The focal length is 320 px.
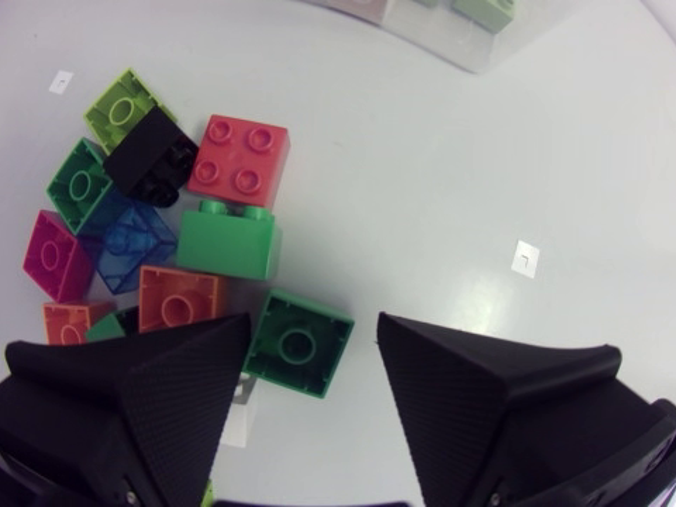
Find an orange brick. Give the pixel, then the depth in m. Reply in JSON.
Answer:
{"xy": [71, 323], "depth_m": 0.102}

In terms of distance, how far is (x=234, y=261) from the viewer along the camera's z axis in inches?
3.84

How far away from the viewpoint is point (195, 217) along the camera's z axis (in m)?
0.10

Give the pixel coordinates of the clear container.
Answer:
[486, 51]

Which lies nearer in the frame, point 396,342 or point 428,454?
point 428,454

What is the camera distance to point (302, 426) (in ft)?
0.43

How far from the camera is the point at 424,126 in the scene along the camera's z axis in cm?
13.5

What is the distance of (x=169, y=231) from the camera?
0.389 ft

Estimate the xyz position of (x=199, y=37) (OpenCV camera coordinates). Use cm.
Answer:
(-7.0, -11.1, 12.6)

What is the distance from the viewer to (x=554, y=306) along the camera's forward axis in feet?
0.46

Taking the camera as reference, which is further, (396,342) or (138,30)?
(138,30)

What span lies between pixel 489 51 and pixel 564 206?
0.296 feet

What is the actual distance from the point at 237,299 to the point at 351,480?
0.11 m

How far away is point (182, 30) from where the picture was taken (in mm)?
125

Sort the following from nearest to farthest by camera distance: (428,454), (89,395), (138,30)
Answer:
(89,395) < (428,454) < (138,30)

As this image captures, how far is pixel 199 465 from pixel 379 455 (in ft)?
0.32

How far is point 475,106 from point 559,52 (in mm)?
103

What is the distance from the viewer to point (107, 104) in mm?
104

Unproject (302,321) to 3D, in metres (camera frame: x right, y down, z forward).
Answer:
(-0.013, 0.024, 0.112)
